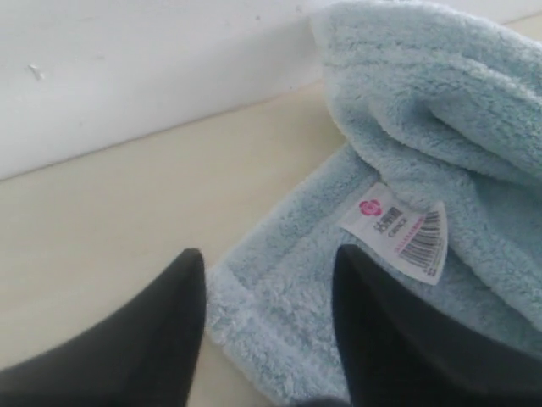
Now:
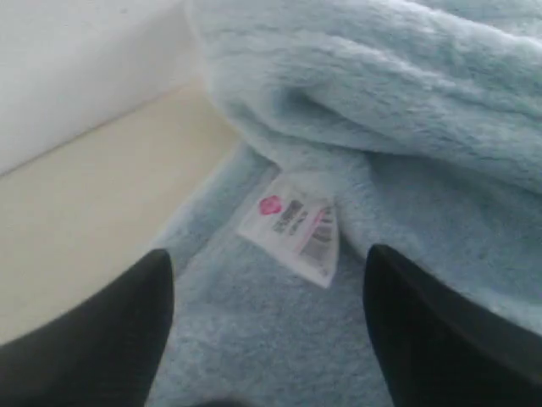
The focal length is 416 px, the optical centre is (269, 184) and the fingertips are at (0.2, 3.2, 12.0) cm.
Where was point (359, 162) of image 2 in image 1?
[466, 179]
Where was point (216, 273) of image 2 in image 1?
[323, 256]
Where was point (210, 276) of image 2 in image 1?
[317, 258]
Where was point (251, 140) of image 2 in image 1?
[358, 147]
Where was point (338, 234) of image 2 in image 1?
[447, 239]
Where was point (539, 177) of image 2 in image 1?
out of view
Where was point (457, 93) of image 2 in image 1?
out of view
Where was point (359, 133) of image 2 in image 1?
[471, 152]
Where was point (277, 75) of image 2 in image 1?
[410, 86]
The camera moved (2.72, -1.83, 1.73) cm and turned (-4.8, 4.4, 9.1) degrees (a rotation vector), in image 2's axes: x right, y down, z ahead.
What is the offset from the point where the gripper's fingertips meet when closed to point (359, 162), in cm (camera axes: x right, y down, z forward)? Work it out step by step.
In image 1: (466, 179)
Lens distortion: small
Without the rotation = (466, 179) rotated by (4.8, -4.4, -9.1) degrees = (424, 117)
Shift in x = 424 - 359 = 65 px
Pixels from centre = 424 - 269 = 155 px
Depth = (focal length × move right - pixels from centre × move ahead) / shift = (416 × 2.72 - 155 × 1.73) / 65 = (1131.52 - 268.15) / 65 = 863.37 / 65 = 13.3 cm
Right of the camera = (x - centre x) × depth / focal length = (359 - 269) × 13.3 / 416 = 2.9 cm
Down from the camera = (y - centre y) × depth / focal length = (162 - 184) × 13.3 / 416 = -0.7 cm
From the fingertips = (right, down, depth) - fingertips = (2.9, -0.7, 13.3) - (0.2, 3.2, 12.0) = (2.7, -3.9, 1.3) cm
Between the fingers? no
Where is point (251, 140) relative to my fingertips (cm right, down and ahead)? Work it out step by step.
In image 1: (358, 147)
Lens distortion: small
Without the rotation = (358, 147) rotated by (4.8, -4.4, -9.1) degrees = (316, 101)
Shift in x = 316 - 251 = 65 px
Pixels from centre = 316 - 269 = 47 px
Depth = (focal length × move right - pixels from centre × move ahead) / shift = (416 × 2.72 - 47 × 1.73) / 65 = (1131.52 - 81.31) / 65 = 1050.21 / 65 = 16.2 cm
Right of the camera = (x - centre x) × depth / focal length = (251 - 269) × 16.2 / 416 = -0.7 cm
Down from the camera = (y - centre y) × depth / focal length = (140 - 184) × 16.2 / 416 = -1.7 cm
From the fingertips = (right, down, depth) - fingertips = (-0.7, -1.7, 16.2) - (0.2, 3.2, 12.0) = (-0.9, -4.9, 4.2) cm
Between the fingers? no
